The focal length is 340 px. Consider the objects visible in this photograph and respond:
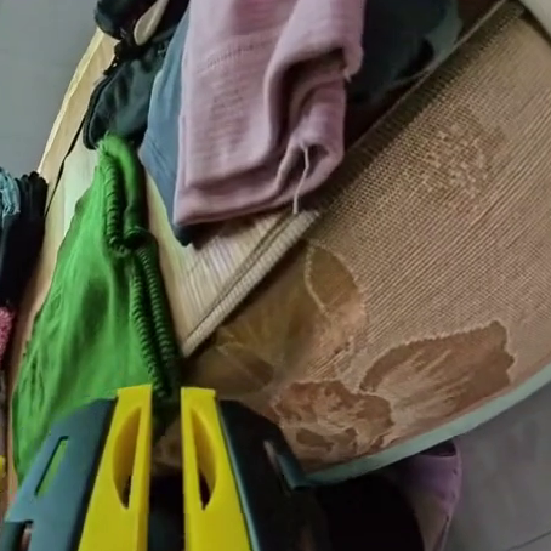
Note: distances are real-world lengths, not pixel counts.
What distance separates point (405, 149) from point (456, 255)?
4.4cm

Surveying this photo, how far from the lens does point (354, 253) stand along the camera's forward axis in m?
0.15

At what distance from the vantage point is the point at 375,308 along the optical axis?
153mm

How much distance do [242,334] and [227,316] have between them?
0.040 ft

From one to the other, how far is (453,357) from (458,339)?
11 millimetres

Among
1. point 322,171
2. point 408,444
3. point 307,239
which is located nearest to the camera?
point 322,171

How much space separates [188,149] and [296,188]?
8.0cm

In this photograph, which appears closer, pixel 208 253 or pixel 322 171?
pixel 322 171

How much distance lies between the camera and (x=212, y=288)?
0.18 m

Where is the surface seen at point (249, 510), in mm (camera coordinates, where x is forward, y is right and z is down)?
(63, -3, 51)

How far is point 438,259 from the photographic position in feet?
0.46

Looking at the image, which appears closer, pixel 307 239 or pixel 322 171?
pixel 322 171

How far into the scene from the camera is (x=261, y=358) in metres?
0.17

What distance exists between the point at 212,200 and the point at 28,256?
880 millimetres

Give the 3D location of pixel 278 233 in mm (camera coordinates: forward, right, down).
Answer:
(157, 2, -19)

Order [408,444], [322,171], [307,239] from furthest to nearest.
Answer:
[408,444], [307,239], [322,171]

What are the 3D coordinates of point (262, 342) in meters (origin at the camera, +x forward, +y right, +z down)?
(0.169, -0.006, 0.033)

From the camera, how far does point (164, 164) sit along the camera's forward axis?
0.816 feet

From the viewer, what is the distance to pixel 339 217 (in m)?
0.15

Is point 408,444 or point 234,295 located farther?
point 408,444

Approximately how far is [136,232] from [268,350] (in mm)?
146

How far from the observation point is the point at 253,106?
0.514ft

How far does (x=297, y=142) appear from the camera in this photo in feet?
0.36
